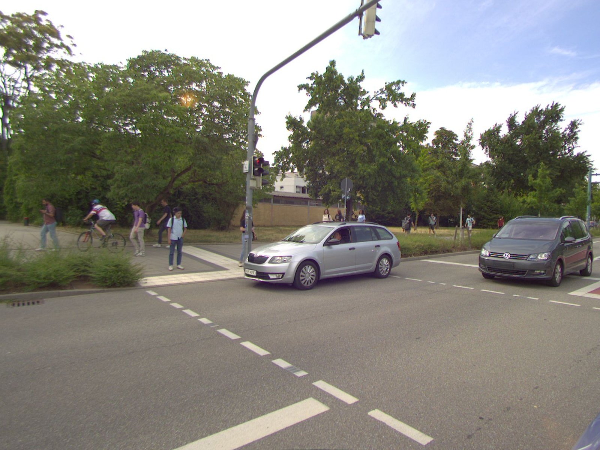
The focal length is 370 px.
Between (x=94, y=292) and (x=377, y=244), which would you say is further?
(x=377, y=244)

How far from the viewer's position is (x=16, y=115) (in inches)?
568

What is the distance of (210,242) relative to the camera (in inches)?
654

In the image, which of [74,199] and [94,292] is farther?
[74,199]

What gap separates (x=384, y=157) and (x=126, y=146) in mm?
14801

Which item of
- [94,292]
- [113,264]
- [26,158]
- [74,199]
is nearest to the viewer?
[94,292]

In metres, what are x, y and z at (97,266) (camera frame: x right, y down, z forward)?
(-4.30, 0.85, 8.18)

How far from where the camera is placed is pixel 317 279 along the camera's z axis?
27.3ft

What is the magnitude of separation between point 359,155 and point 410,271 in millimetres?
14112

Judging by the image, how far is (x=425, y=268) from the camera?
11.4 meters

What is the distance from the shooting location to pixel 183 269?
10.3 metres

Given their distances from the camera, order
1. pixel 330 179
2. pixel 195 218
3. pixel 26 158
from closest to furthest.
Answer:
pixel 26 158 → pixel 195 218 → pixel 330 179

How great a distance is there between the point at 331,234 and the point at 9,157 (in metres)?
12.6

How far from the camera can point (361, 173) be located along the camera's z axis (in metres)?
24.3

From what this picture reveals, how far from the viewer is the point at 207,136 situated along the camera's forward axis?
14.2 m

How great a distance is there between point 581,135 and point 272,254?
205 ft

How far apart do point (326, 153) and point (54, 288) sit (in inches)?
823

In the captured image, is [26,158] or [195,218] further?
[195,218]

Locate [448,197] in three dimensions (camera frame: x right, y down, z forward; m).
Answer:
(16.74, -2.96, 41.03)

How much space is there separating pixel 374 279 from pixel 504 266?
130 inches

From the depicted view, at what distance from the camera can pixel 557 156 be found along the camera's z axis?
50.4m

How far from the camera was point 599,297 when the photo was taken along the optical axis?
281 inches

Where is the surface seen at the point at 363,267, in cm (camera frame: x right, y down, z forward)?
(161, 103, 930)
